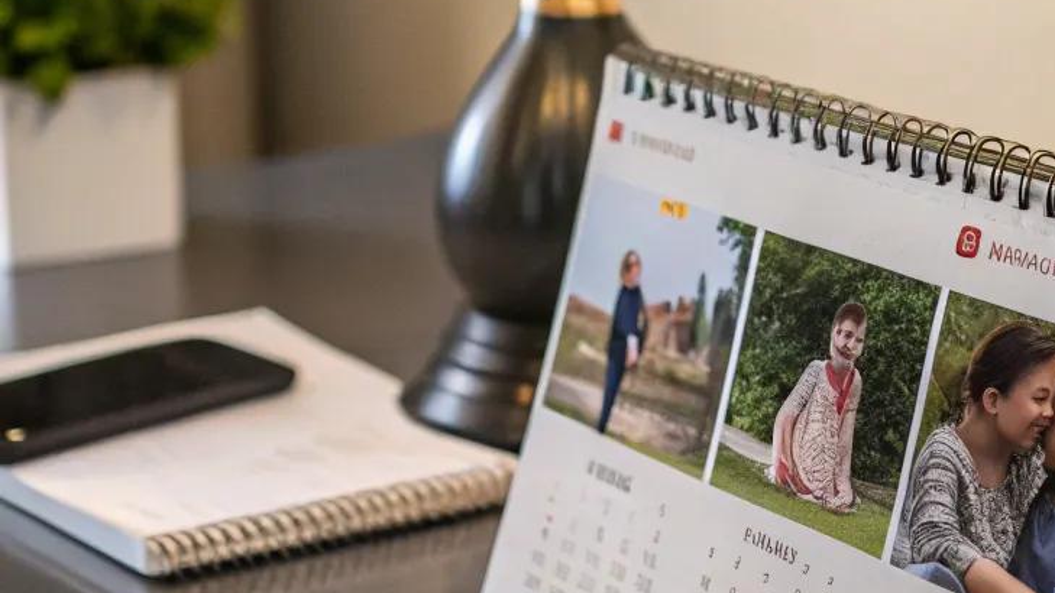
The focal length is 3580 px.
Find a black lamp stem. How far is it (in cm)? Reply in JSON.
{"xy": [563, 2], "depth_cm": 130.4}
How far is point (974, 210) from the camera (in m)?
1.017
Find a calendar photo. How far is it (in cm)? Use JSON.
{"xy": [1034, 466], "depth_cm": 99.0}
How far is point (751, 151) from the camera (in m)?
1.088
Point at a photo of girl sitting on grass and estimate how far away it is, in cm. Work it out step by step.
Position in the image: (825, 391)
Opposite edges: (814, 528), (837, 250)
Apparent span = √((837 − 814)² + (528 − 250)²) = 279 px
Actual span ≈ 8.1 cm
Depth = focal length × actual span / apparent span = 3580 × 8.1 / 279 = 103.9 cm
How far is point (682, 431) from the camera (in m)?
1.086
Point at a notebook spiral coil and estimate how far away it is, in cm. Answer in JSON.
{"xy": [916, 146], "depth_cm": 103.5}
